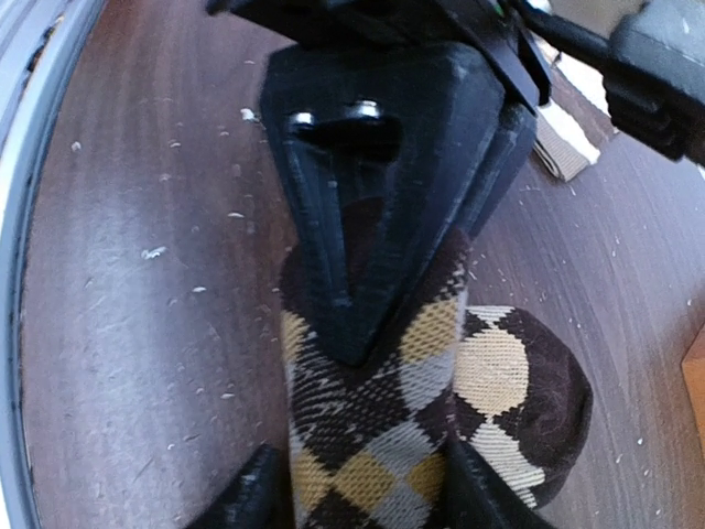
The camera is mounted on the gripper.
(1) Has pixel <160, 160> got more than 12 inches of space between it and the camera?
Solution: No
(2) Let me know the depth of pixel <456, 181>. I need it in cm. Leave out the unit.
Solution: 7.7
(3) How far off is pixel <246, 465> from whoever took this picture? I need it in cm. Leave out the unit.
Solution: 10.0
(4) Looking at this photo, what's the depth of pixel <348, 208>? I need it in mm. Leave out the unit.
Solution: 105
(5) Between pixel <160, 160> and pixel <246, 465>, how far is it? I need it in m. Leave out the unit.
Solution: 0.117
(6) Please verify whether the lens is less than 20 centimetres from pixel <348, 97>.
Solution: Yes
